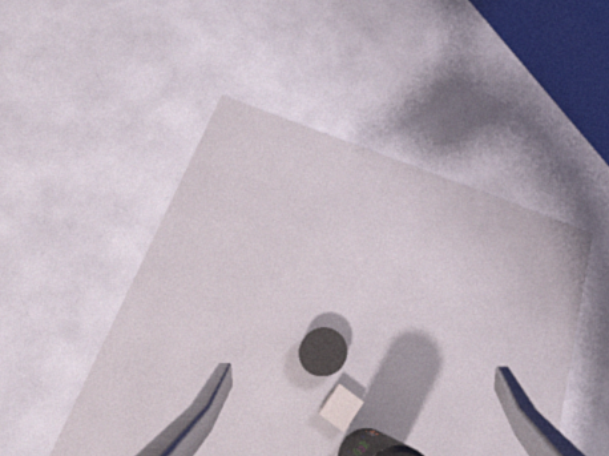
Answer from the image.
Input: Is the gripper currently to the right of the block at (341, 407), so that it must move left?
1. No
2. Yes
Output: 2
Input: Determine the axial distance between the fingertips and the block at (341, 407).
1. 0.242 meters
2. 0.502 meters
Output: 1
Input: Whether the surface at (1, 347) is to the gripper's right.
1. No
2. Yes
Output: 1
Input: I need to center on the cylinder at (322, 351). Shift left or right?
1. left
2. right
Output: 1
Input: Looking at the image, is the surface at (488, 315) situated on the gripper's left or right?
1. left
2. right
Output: 2
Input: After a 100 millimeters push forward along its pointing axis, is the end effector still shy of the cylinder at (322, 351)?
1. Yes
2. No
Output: 1
